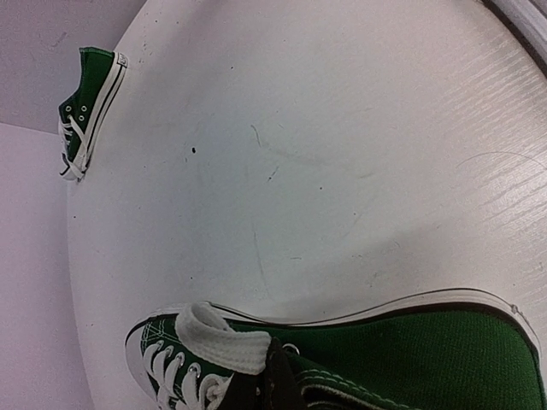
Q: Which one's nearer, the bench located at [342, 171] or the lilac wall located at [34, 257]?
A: bench
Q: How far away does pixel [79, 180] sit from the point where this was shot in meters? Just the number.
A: 0.480
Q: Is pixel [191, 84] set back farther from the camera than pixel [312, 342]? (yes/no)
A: yes
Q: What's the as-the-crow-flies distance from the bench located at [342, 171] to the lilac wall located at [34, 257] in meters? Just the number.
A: 0.677
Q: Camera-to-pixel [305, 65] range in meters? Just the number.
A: 0.156
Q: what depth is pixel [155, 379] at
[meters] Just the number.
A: 0.145
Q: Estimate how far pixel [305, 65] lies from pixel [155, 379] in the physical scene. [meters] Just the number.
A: 0.208
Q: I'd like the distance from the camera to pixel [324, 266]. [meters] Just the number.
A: 0.136
